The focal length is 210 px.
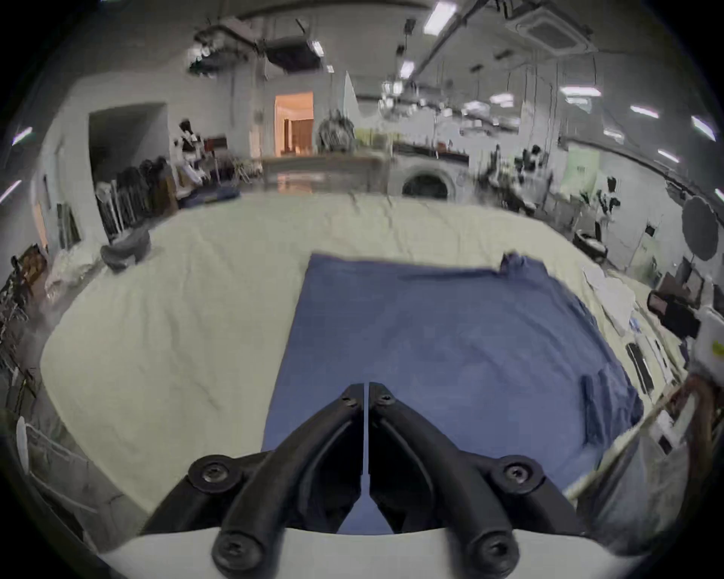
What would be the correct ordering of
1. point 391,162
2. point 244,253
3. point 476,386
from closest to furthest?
point 476,386
point 244,253
point 391,162

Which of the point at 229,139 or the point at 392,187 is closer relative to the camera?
the point at 392,187

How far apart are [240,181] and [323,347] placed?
505.1 centimetres

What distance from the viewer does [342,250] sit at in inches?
18.44

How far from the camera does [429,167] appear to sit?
1.290 metres

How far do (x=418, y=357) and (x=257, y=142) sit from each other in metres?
6.646

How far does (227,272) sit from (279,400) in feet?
0.936

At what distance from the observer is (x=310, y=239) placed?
19.77 inches

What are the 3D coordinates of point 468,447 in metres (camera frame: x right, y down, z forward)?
(0.119, 0.176, 0.179)

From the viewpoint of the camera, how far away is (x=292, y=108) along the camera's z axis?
175.07 inches

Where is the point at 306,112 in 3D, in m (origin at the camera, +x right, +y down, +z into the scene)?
(-1.570, -4.982, 4.528)

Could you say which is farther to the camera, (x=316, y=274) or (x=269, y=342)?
(x=316, y=274)

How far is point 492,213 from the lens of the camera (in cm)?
87.5

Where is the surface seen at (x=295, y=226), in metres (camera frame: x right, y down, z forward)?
(-0.183, -0.175, 0.559)

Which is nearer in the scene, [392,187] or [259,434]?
[259,434]

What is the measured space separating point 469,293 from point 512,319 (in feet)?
0.326

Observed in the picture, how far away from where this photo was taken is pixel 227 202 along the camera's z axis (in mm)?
748

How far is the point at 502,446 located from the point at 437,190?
1.606m

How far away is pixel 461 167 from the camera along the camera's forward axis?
1.272 meters

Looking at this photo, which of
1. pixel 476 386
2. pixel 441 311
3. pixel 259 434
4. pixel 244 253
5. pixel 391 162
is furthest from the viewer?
pixel 391 162

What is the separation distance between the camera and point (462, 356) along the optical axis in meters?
0.280

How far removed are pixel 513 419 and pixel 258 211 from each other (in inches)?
33.07

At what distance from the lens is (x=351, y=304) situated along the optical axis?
13.37 inches
